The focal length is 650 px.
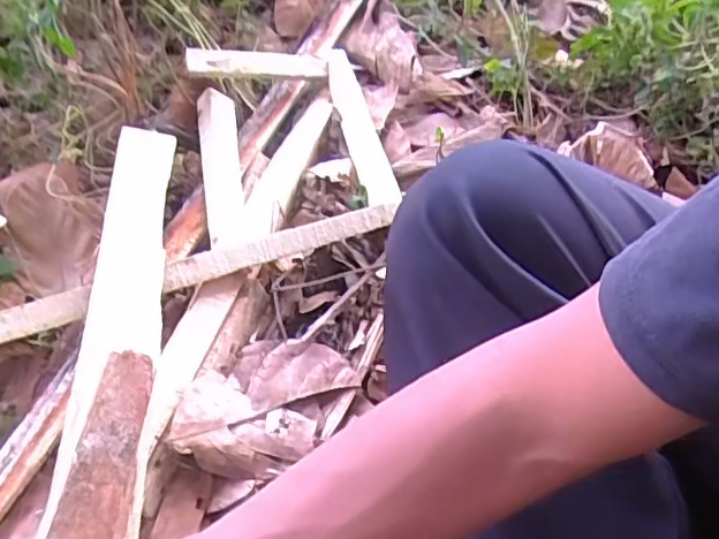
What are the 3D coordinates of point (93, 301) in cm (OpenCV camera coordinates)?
(-20.6, 2.5, 50.9)

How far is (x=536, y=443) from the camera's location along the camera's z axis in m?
0.270

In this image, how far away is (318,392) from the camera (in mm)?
534

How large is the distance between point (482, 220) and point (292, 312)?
0.263m

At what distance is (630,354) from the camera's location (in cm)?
22.8

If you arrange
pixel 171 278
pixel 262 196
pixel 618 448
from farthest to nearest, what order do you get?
pixel 262 196, pixel 171 278, pixel 618 448

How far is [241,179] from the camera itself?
63.2 centimetres

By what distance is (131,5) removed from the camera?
2.087 feet

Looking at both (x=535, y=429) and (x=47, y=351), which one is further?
(x=47, y=351)

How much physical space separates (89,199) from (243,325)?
0.183 m

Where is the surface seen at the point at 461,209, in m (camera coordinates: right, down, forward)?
(0.055, -0.033, 0.354)

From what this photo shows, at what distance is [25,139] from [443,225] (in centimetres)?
47.7

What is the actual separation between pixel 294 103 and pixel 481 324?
434 millimetres

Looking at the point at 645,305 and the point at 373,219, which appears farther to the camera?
the point at 373,219

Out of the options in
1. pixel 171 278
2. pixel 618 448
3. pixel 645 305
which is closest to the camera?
pixel 645 305

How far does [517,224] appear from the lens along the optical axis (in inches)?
13.88

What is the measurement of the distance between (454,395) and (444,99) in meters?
0.479

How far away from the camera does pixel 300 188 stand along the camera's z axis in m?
0.647

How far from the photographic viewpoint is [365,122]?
649 millimetres

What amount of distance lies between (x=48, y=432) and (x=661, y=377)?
44.4 cm

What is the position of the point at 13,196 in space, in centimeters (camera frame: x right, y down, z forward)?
(-31.1, -6.6, 58.8)

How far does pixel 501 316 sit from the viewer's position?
362 millimetres

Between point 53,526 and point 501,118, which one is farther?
point 501,118
